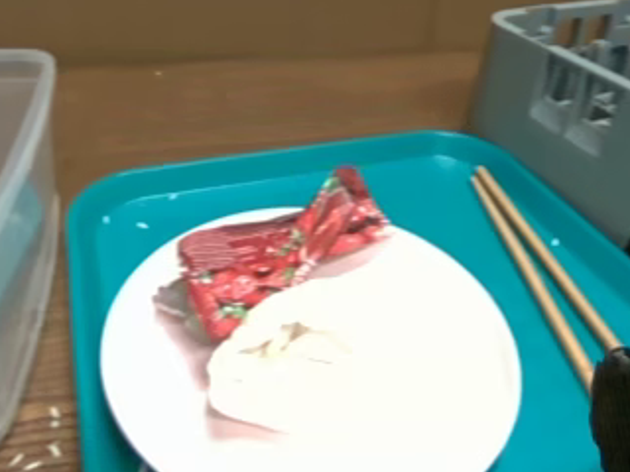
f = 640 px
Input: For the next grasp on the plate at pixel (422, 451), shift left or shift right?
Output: For the plate at pixel (422, 451), it's right.
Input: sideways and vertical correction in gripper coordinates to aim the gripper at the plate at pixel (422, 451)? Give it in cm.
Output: Shift 5.4 cm right and 15.2 cm down.
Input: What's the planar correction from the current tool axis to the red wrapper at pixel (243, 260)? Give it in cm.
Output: Move 2.3 cm left and 11.3 cm down.
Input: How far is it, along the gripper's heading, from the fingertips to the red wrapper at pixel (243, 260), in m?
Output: That'd be 0.183 m.
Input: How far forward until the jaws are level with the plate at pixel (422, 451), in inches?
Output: That'd be 4.2 in.
